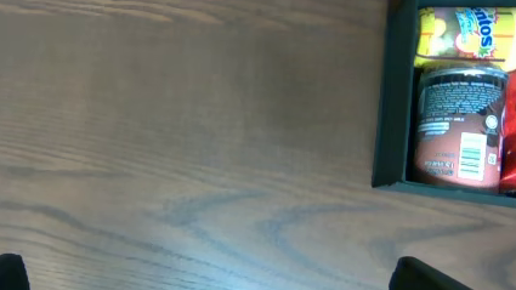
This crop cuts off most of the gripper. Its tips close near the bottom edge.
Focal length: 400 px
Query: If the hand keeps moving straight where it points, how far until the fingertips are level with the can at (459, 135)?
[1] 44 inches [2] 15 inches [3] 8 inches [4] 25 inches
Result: 3
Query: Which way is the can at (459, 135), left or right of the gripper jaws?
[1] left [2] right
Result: 2
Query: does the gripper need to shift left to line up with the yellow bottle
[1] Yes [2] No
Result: 2
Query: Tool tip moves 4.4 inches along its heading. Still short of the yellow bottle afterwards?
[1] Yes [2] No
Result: 1
